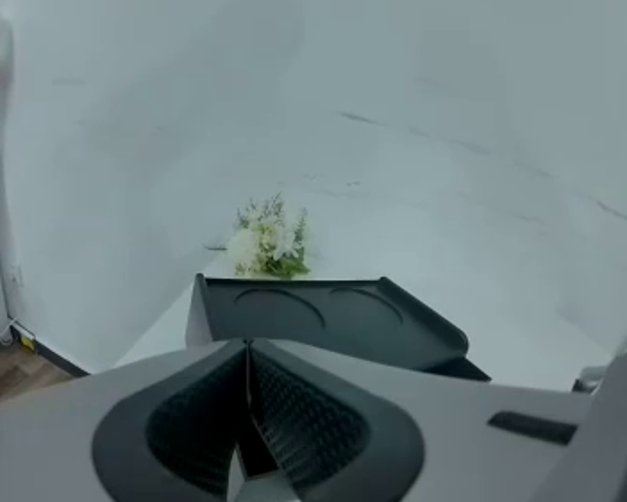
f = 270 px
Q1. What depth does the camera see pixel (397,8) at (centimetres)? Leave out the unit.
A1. 41.9

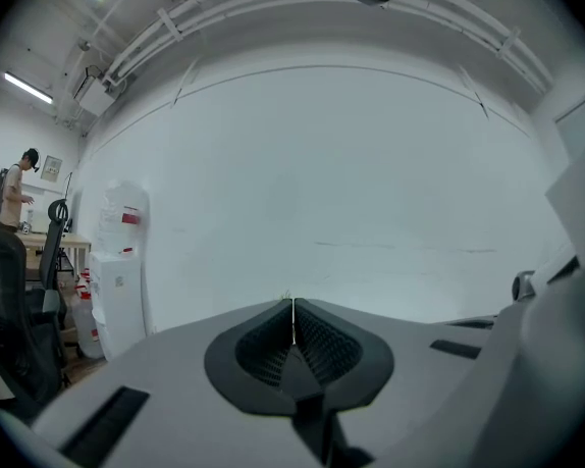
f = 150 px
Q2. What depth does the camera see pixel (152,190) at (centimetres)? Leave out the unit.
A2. 78.6

